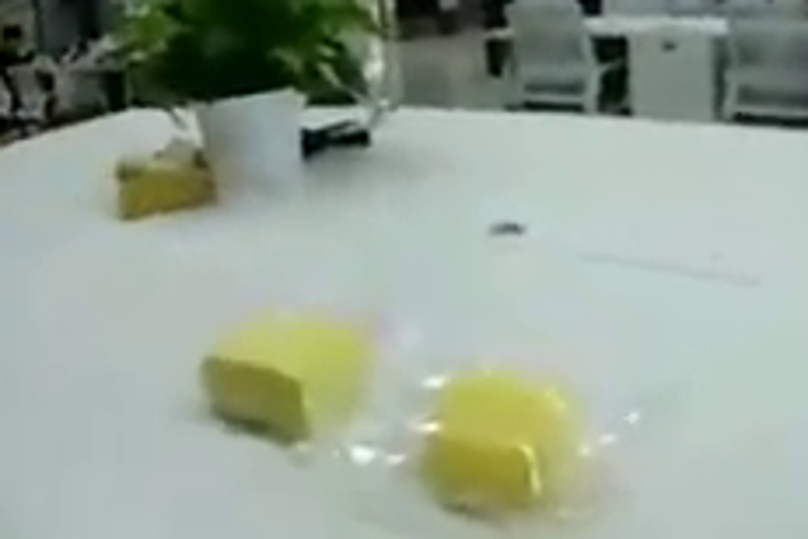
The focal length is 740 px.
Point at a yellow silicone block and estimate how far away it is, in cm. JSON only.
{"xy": [285, 376], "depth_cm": 41.2}
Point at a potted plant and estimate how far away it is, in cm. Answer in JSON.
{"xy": [260, 33], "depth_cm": 91.6}
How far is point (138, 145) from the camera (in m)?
1.48
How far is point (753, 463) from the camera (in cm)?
34.2
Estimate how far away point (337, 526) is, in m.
0.34
